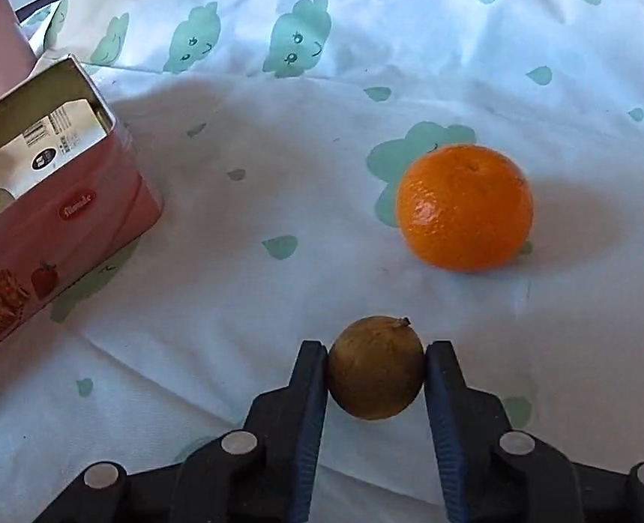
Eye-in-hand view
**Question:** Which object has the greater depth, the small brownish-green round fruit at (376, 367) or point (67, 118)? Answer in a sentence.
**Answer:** Seen from the camera, of the small brownish-green round fruit at (376, 367) and point (67, 118) the further one is point (67, 118).

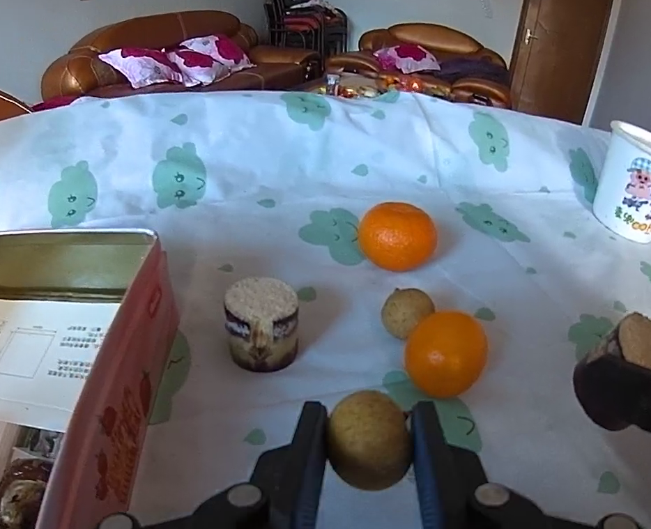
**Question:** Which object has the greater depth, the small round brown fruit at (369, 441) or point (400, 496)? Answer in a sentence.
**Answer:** Seen from the camera, of the small round brown fruit at (369, 441) and point (400, 496) the further one is point (400, 496).

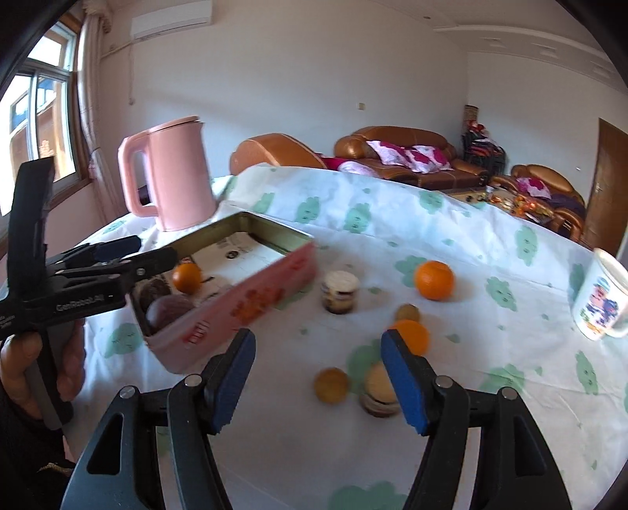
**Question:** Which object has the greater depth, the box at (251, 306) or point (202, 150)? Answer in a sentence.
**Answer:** Seen from the camera, of the box at (251, 306) and point (202, 150) the further one is point (202, 150).

